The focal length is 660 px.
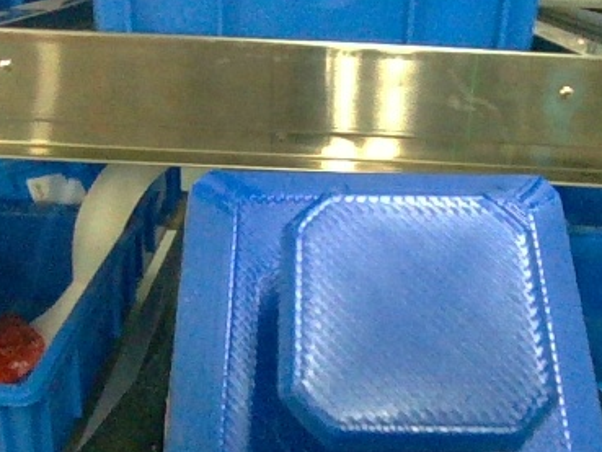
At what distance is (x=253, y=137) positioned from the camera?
48.8 cm

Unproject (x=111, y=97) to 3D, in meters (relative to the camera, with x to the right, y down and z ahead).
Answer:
(-0.137, -0.094, 0.476)

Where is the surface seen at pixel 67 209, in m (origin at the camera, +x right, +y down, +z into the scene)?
(-0.404, -0.029, 1.142)

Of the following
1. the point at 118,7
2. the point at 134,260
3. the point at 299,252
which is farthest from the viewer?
the point at 134,260

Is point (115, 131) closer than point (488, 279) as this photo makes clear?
No

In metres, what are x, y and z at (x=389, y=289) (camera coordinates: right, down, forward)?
(0.008, 0.006, 0.063)

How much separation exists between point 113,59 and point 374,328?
445 millimetres

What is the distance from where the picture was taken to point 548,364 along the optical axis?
0.064 meters

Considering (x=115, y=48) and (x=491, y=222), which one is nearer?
(x=491, y=222)

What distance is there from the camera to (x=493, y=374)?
0.061 m

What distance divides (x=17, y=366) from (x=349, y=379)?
98.1cm

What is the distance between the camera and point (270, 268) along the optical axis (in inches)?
2.71

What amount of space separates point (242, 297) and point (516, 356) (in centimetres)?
2.7

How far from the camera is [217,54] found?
1.506ft

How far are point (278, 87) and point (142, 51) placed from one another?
98mm

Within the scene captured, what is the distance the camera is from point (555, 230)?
0.069 m

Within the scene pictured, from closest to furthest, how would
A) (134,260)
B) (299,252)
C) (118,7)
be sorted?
(299,252) → (118,7) → (134,260)

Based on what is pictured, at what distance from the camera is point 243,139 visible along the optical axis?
489 mm

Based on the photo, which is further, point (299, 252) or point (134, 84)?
point (134, 84)

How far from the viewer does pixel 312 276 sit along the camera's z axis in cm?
6.2

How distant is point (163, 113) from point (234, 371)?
0.436 m

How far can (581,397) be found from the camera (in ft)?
0.219
